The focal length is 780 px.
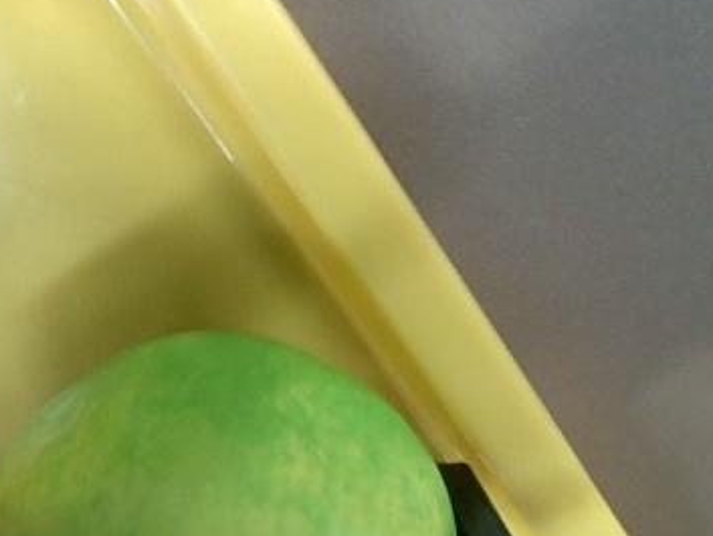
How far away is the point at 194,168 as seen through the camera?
14.5cm

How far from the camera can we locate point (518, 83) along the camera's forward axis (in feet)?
0.501

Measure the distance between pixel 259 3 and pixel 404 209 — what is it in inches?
1.55

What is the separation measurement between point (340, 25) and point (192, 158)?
3.7cm

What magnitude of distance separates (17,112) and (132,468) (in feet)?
0.237

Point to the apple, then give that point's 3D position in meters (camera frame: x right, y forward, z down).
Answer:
[198, 518], at (-0.020, 0.101, 0.032)

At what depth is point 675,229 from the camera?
0.551 feet

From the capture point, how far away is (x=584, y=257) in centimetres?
16.8

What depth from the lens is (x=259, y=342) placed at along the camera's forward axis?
12.8 centimetres

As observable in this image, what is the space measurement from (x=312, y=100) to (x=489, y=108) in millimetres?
49

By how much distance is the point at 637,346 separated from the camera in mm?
178

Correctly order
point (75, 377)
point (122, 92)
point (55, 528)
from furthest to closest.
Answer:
point (75, 377) → point (122, 92) → point (55, 528)

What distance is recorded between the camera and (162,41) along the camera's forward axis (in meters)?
0.134

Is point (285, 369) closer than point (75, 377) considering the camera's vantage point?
Yes

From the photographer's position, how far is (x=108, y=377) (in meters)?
0.119

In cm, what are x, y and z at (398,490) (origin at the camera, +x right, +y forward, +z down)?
(0.6, 11.6, 3.1)

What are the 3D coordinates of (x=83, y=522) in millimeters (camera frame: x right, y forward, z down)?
(-36, 101, 33)

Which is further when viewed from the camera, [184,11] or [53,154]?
[53,154]
